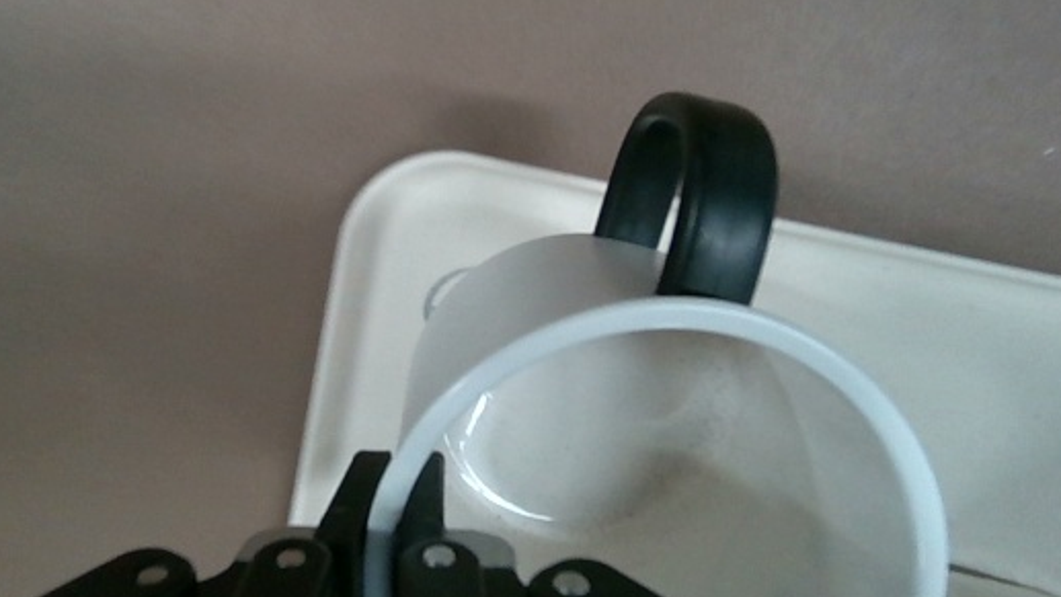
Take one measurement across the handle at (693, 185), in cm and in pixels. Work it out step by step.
Physical size ≈ 3.1 cm
Edge pixels: (667, 294), (715, 101)
Size in pixels = √((715 − 667)² + (294 − 101)²) = 199 px
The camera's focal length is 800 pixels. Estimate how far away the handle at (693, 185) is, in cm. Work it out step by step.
Depth = focal length × physical size ÷ size in pixels = 800 × 3.1 ÷ 199 = 12.5 cm
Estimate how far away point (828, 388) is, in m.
0.124
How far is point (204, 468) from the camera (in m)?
0.276
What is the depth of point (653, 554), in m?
0.171
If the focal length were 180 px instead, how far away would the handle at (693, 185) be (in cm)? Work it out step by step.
Depth = focal length × physical size ÷ size in pixels = 180 × 3.1 ÷ 199 = 2.8 cm
